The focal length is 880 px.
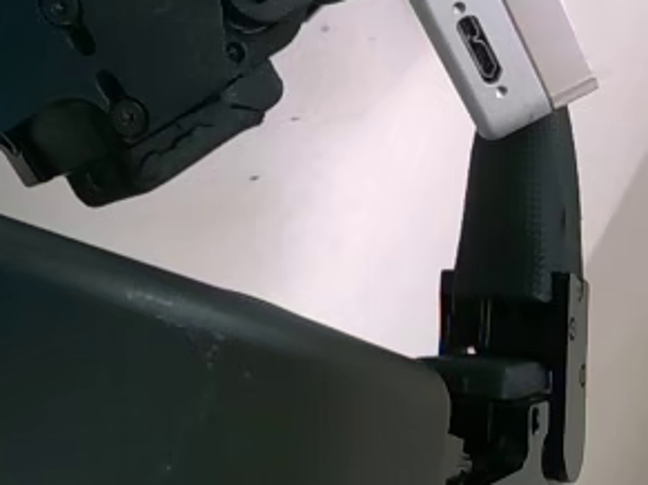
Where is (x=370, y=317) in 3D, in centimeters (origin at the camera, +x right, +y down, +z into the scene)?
(2.4, 3.7, 44.7)

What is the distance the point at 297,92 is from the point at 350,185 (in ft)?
0.226

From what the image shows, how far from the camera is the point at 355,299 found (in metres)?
0.425

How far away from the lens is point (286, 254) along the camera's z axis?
1.183 feet

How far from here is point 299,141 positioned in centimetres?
33.9

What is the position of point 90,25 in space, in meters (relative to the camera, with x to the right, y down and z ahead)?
(-0.022, -0.020, 0.081)

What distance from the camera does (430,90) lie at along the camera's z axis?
41.4cm

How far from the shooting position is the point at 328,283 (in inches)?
15.67

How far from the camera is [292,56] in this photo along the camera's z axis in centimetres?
31.6

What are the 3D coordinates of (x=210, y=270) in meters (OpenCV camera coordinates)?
(-0.041, 0.010, 0.324)

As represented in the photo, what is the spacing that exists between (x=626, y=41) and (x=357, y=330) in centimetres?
36.5

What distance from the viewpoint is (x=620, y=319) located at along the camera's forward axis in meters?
1.022

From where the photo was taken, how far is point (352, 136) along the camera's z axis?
14.64 inches

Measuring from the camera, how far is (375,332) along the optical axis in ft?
1.505
